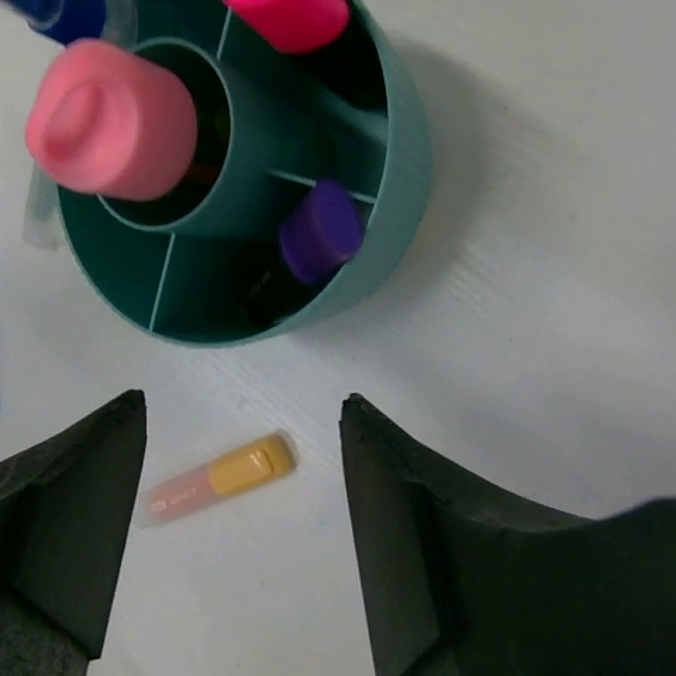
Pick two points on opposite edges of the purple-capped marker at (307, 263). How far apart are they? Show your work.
True span ~ 2.4 cm
Edge pixels: (279, 235), (326, 282)
Span in pixels = sqrt((326 - 279)**2 + (282 - 235)**2) = 66 px
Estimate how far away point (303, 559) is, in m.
0.31
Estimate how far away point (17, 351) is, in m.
0.40
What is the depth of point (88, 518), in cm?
10.1
